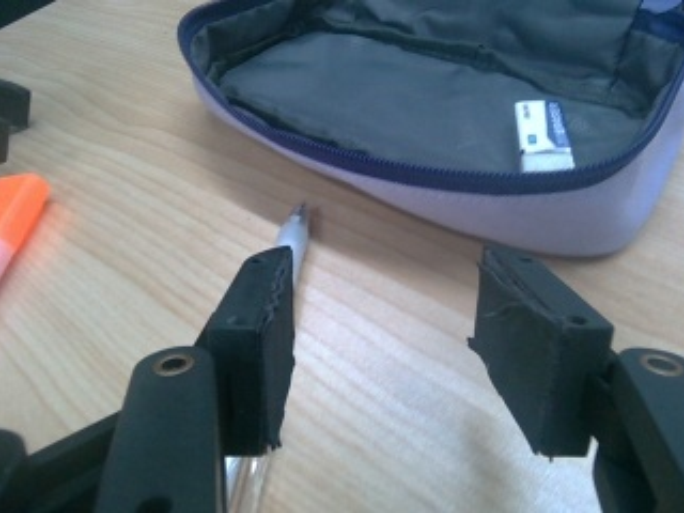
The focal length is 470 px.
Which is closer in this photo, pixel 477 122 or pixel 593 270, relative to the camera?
pixel 593 270

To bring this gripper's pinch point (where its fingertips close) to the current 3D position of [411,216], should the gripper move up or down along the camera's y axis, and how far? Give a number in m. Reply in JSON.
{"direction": "up", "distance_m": 0.022}

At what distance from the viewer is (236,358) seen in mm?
71

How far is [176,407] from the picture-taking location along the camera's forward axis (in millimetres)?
59

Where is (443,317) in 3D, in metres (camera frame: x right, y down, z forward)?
(0.033, 0.020, 0.151)

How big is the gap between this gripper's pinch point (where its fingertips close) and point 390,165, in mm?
46

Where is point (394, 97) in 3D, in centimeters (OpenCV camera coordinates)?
(2.5, -7.5, 22.0)

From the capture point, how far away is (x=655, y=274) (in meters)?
0.15

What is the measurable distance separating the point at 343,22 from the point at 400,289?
18.7 cm

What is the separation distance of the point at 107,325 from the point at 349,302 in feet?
0.30

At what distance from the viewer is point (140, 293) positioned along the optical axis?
0.18 metres

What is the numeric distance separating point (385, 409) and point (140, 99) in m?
0.24

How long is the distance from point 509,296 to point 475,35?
0.20m

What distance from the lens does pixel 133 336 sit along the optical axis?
0.551ft

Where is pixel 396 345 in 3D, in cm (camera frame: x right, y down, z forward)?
(1.7, 2.8, 14.8)

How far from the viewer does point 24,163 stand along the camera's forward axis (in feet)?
0.85

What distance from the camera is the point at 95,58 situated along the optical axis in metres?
0.33

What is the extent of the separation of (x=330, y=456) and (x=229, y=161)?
14.8 cm

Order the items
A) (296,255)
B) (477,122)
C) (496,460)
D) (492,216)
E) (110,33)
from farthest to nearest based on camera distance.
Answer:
1. (110,33)
2. (477,122)
3. (296,255)
4. (492,216)
5. (496,460)

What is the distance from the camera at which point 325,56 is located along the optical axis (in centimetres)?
25.3

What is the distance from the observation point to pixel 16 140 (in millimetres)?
277

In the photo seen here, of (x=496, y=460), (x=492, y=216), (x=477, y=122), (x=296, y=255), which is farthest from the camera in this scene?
(x=477, y=122)

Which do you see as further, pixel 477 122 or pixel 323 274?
pixel 477 122

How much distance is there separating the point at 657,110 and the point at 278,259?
0.406 ft

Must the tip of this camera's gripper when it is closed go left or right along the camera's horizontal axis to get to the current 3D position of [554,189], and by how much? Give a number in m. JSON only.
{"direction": "right", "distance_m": 0.048}

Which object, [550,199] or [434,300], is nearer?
[550,199]

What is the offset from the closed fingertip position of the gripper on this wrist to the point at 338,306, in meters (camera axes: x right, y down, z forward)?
(-0.011, 0.011, 0.048)
